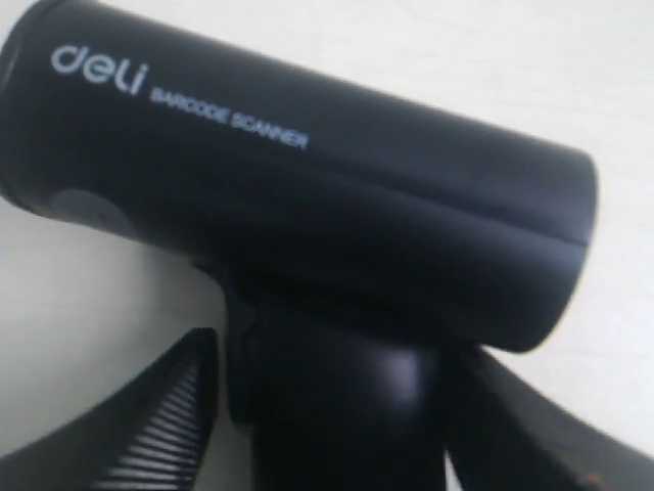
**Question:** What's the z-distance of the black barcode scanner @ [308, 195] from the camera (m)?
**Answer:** 0.085m

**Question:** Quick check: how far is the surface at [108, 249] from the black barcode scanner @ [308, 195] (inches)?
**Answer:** 2.9in

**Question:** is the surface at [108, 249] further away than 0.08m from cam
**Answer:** Yes

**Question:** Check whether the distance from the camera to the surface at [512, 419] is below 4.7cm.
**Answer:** No

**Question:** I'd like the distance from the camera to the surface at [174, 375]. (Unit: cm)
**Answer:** 9.2cm

